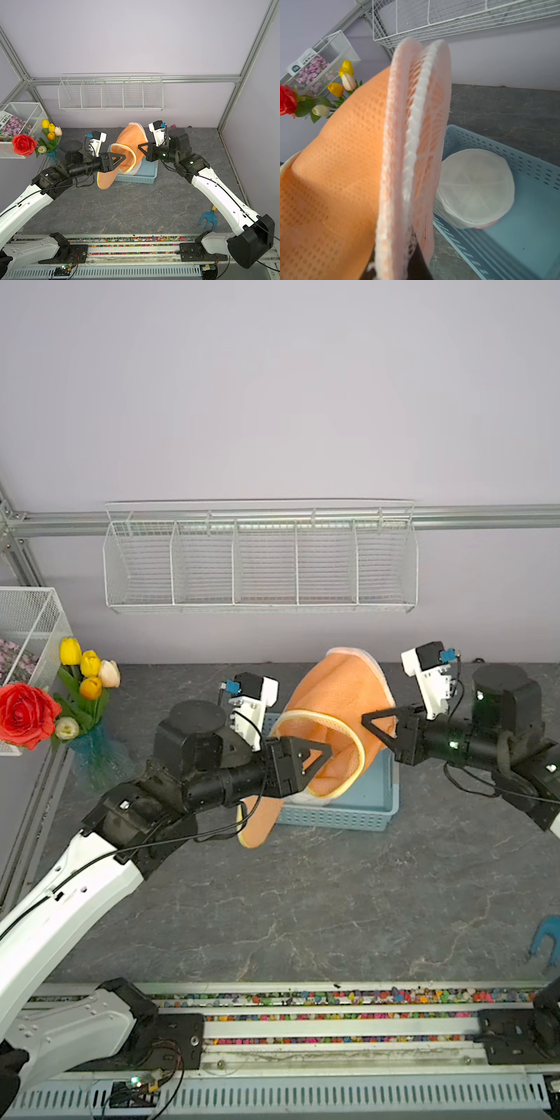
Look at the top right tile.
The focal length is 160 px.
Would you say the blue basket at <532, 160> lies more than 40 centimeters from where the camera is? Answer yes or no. No.
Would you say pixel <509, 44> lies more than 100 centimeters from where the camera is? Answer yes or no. No.
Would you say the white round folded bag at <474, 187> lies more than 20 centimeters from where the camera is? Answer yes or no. Yes.
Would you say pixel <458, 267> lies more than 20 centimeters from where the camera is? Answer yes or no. Yes.
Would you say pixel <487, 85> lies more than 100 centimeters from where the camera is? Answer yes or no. No.
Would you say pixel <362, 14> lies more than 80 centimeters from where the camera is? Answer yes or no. No.
